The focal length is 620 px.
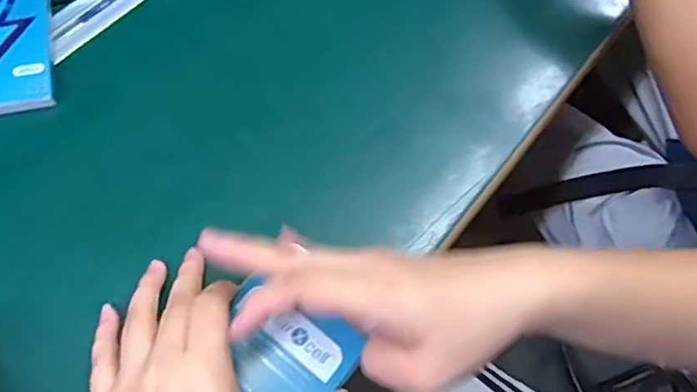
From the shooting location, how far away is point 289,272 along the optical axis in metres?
0.30

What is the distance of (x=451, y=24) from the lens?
0.47 m

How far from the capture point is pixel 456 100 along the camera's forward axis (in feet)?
1.45

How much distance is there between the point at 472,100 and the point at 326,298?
212 mm

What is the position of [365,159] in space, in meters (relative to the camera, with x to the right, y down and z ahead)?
(0.010, -0.026, 0.415)

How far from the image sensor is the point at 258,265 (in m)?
0.32

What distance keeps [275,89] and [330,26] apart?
0.07 metres

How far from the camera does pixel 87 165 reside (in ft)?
1.29

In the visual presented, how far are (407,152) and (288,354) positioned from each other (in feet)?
0.52

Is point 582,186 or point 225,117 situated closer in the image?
point 225,117

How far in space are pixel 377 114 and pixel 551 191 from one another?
0.31 meters

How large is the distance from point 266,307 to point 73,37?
0.28m

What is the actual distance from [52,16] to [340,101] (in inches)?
9.03

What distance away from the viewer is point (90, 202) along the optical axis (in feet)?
1.26

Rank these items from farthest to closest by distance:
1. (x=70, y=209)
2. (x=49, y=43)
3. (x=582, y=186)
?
(x=582, y=186) > (x=49, y=43) > (x=70, y=209)

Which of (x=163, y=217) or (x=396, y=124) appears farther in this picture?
(x=396, y=124)

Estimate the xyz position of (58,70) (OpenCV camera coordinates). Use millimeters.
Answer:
(-208, -90, 422)

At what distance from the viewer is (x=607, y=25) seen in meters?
0.50

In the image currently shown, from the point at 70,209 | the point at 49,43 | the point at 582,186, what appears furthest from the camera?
the point at 582,186

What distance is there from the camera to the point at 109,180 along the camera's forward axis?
0.39m

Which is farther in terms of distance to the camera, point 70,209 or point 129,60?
point 129,60

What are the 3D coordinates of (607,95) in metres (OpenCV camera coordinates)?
(0.334, -0.133, 0.816)

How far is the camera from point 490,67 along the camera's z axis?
0.46 metres
